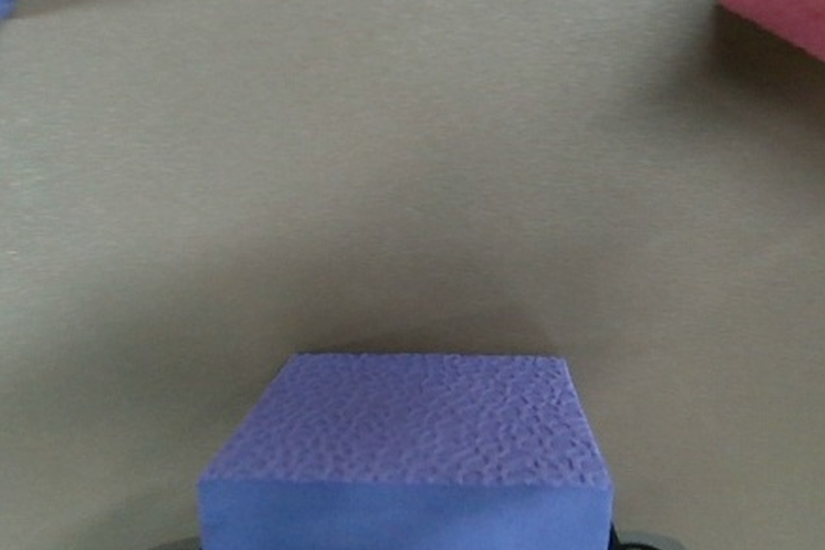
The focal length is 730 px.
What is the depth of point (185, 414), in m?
0.165
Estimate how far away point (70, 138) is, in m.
0.155
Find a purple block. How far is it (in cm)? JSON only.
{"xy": [410, 507], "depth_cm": 10.3}
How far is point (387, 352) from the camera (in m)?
0.163
